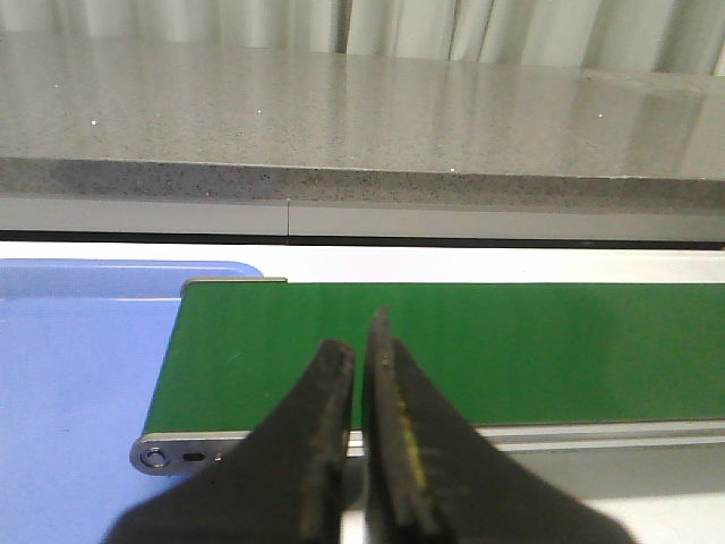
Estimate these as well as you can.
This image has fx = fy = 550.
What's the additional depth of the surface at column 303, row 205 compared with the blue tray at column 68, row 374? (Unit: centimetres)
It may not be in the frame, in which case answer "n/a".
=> 18.1
